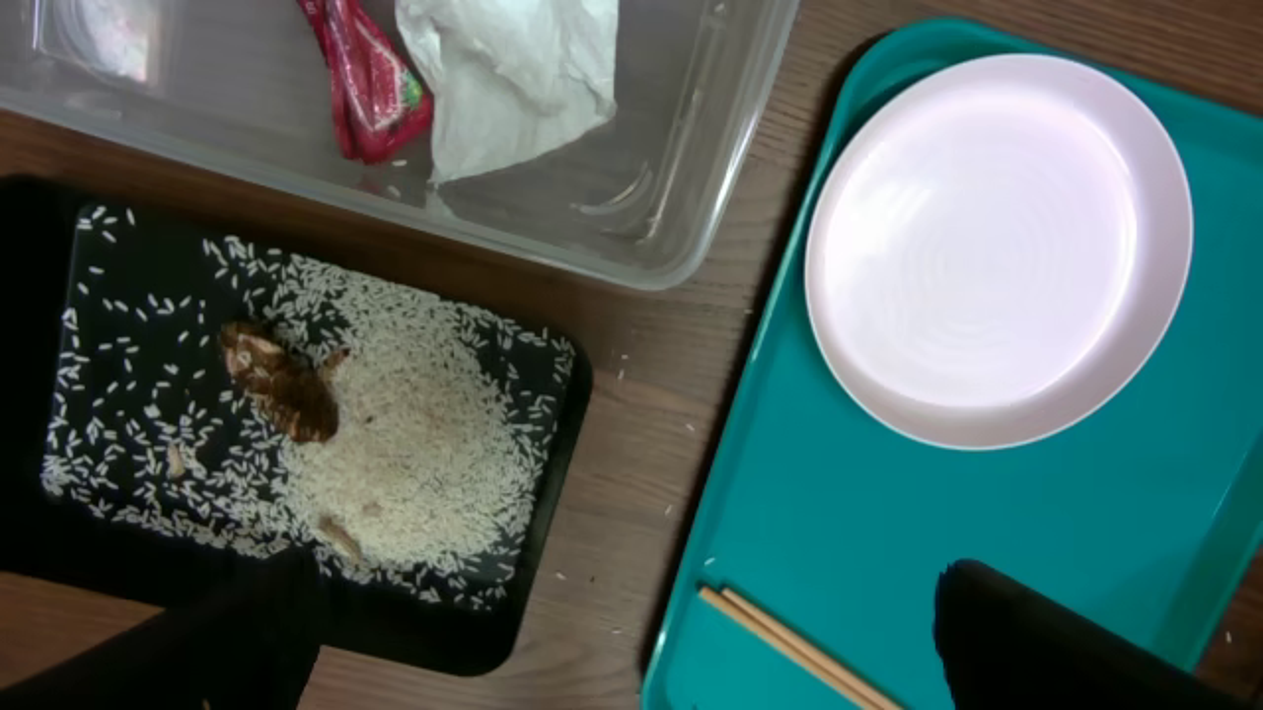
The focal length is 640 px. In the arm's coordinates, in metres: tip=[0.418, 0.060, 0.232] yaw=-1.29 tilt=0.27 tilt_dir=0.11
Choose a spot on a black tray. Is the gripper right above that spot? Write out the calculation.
Black tray: pixel (75, 551)
Where the gripper would land: (609, 334)
Gap right in the image ≈ -0.276 m
Gap up in the image ≈ -0.114 m
Image right, in the arm's axes = (cos(yaw), sin(yaw)) = (cos(-1.29), sin(-1.29)) = (0.277, -0.961)
Image up, in the arm's axes = (-sin(yaw), cos(yaw)) = (0.961, 0.277)
Move = gap right × image right + gap up × image up = -0.276 × (0.277, -0.961) + (-0.114) × (0.961, 0.277) = (-0.186, 0.234) m
Goal = tip + move = (0.418, 0.060) + (-0.186, 0.234) = (0.232, 0.294) m
Distance to move = √((-0.186)² + 0.234²) = 0.299 m
Lined up (within 0.02 m)? 0.299 ≥ 0.02, so no
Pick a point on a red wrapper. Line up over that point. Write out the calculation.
Red wrapper: pixel (383, 105)
Where the gripper would land: (609, 334)
Gap right in the image ≈ -0.099 m
Gap up in the image ≈ 0.105 m
Image right, in the arm's axes = (cos(yaw), sin(yaw)) = (cos(-1.29), sin(-1.29)) = (0.277, -0.961)
Image up, in the arm's axes = (-sin(yaw), cos(yaw)) = (0.961, 0.277)
Move = gap right × image right + gap up × image up = -0.099 × (0.277, -0.961) + 0.105 × (0.961, 0.277) = (0.073, 0.124) m
Goal = tip + move = (0.418, 0.060) + (0.073, 0.124) = (0.491, 0.184) m
Distance to move = √(0.073² + 0.124²) = 0.144 m
Lined up to begin with (within 0.02 m)? 0.144 ≥ 0.02, so no
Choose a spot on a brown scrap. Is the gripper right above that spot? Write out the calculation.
Brown scrap: pixel (287, 387)
Where the gripper would land: (609, 334)
Gap right in the image ≈ -0.153 m
Gap up in the image ≈ -0.023 m
Image right, in the arm's axes = (cos(yaw), sin(yaw)) = (cos(-1.29), sin(-1.29)) = (0.277, -0.961)
Image up, in the arm's axes = (-sin(yaw), cos(yaw)) = (0.961, 0.277)
Move = gap right × image right + gap up × image up = -0.153 × (0.277, -0.961) + (-0.023) × (0.961, 0.277) = (-0.064, 0.141) m
Goal = tip + move = (0.418, 0.060) + (-0.064, 0.141) = (0.354, 0.201) m
Distance to move = √((-0.064)² + 0.141²) = 0.155 m
Lined up (within 0.02 m)? 0.155 ≥ 0.02, so no
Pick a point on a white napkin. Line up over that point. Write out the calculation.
White napkin: pixel (510, 56)
Where the gripper would land: (609, 334)
Gap right in the image ≈ -0.043 m
Gap up in the image ≈ 0.123 m
Image right, in the arm's axes = (cos(yaw), sin(yaw)) = (cos(-1.29), sin(-1.29)) = (0.277, -0.961)
Image up, in the arm's axes = (-sin(yaw), cos(yaw)) = (0.961, 0.277)
Move = gap right × image right + gap up × image up = -0.043 × (0.277, -0.961) + 0.123 × (0.961, 0.277) = (0.106, 0.075) m
Goal = tip + move = (0.418, 0.060) + (0.106, 0.075) = (0.524, 0.135) m
Distance to move = √(0.106² + 0.075²) = 0.130 m
Lined up to begin with (within 0.02 m)? 0.130 ≥ 0.02, so no
